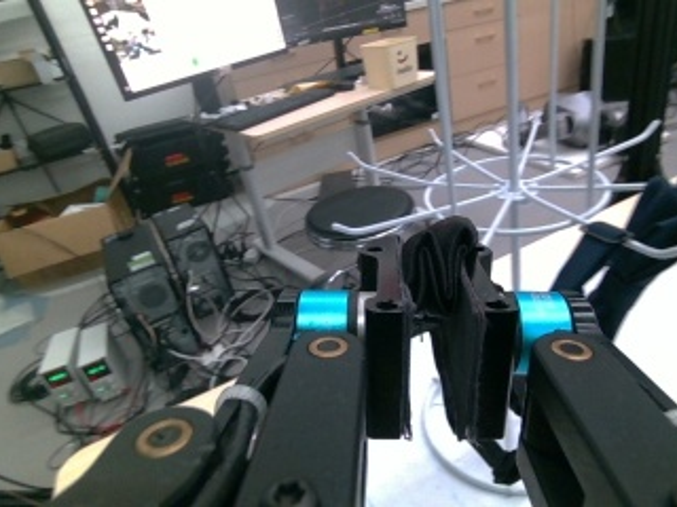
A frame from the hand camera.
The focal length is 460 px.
what depth is the spot at pixel (43, 98) at
In m, please.
about 2.57 m
What's the distance to the spot at pixel (305, 148) from the camera position? In m, please.
about 1.94 m
Kindly provide the distance between the spot at pixel (113, 70) and the spot at pixel (305, 148). In m, please.
about 0.76 m
What's the depth to the spot at pixel (669, 24)? In m, please.
about 1.18 m
Which is the far one, the spot at pixel (113, 70) or the spot at pixel (195, 176)?
the spot at pixel (195, 176)
Distance of the spot at pixel (301, 277) from the lens? In m, please.
about 1.85 m
Work out how far the spot at pixel (529, 41) is from the camera's viewpoint. In m, please.
about 2.88 m
Please determine how far apart the spot at pixel (529, 41) and the spot at pixel (195, 176) are. In m, please.
about 2.27 m
